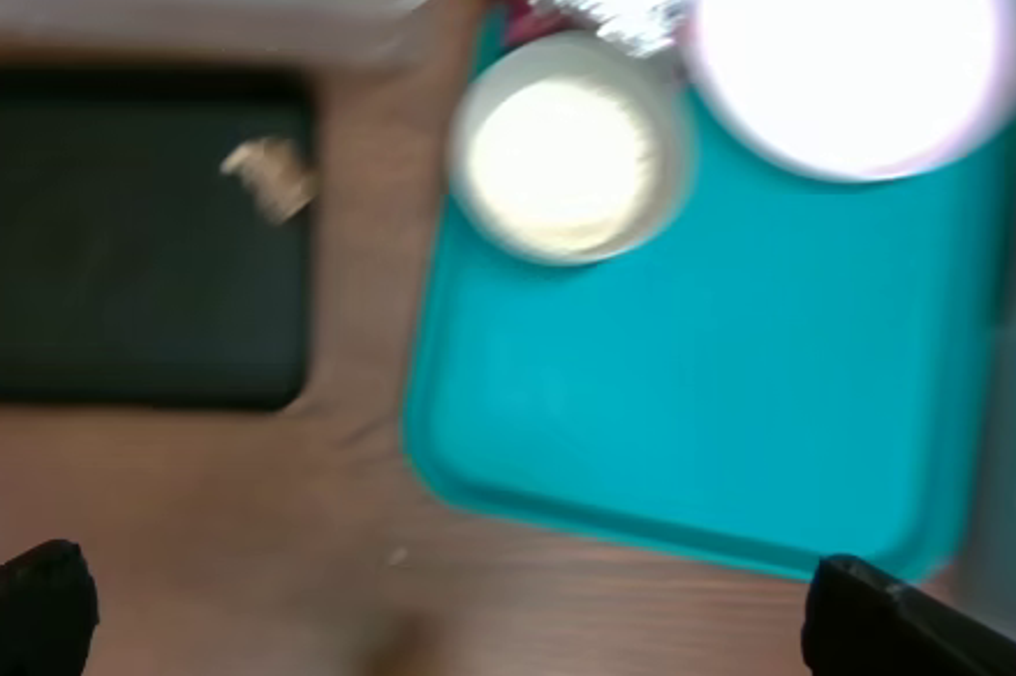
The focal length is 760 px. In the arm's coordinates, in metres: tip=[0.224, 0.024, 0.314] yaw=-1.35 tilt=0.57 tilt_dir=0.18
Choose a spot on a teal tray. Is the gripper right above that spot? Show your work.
Teal tray: at (704, 399)
Going straight down, the gripper lands at: (435, 444)
Error right in the image: about 0.149 m
Error up in the image: about 0.026 m
Image right, in the arm's axes = (cos(yaw), sin(yaw)) = (cos(-1.35), sin(-1.35)) = (0.219, -0.976)
Image up, in the arm's axes = (-sin(yaw), cos(yaw)) = (0.976, 0.219)
Move = error right * image right + error up * image up = 0.149 * (0.219, -0.976) + 0.026 * (0.976, 0.219) = (0.058, -0.140) m
Goal = tip + move = (0.224, 0.024) + (0.058, -0.140) = (0.282, -0.116) m
Distance to move = sqrt(0.058^2 + (-0.140)^2) = 0.152 m
Lined up (within 0.02 m)? 0.152 >= 0.02, so no
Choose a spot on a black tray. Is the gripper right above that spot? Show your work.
Black tray: at (45, 265)
Going straight down, the gripper lands at: (435, 444)
Error right in the image: about -0.221 m
Error up in the image: about 0.098 m
Image right, in the arm's axes = (cos(yaw), sin(yaw)) = (cos(-1.35), sin(-1.35)) = (0.219, -0.976)
Image up, in the arm's axes = (-sin(yaw), cos(yaw)) = (0.976, 0.219)
Move = error right * image right + error up * image up = -0.221 * (0.219, -0.976) + 0.098 * (0.976, 0.219) = (0.047, 0.237) m
Goal = tip + move = (0.224, 0.024) + (0.047, 0.237) = (0.271, 0.261) m
Distance to move = sqrt(0.047^2 + 0.237^2) = 0.242 m
Lined up (within 0.02 m)? 0.242 >= 0.02, so no
